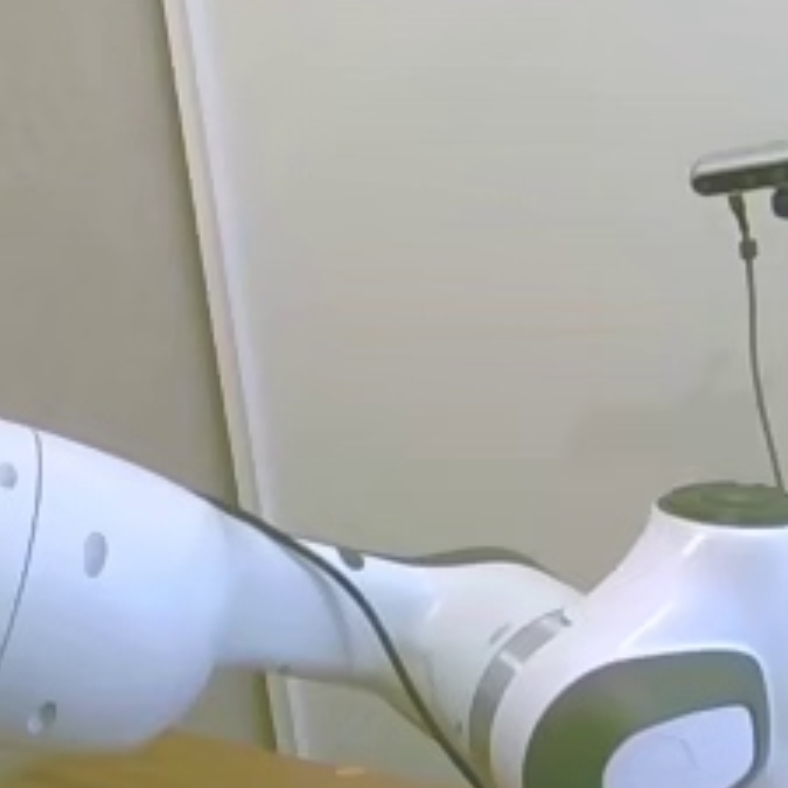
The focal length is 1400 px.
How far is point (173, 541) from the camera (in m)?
0.46
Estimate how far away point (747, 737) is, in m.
0.56
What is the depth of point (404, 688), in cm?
64.3
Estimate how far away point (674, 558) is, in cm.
57.0
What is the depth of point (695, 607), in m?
0.56
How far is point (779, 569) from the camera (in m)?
0.56
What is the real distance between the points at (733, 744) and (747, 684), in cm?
2.4
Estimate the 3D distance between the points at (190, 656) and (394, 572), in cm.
18.4
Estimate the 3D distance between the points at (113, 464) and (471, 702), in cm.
20.1
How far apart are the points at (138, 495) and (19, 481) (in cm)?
4.0
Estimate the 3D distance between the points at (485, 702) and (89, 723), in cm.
18.7
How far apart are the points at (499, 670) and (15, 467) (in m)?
0.23
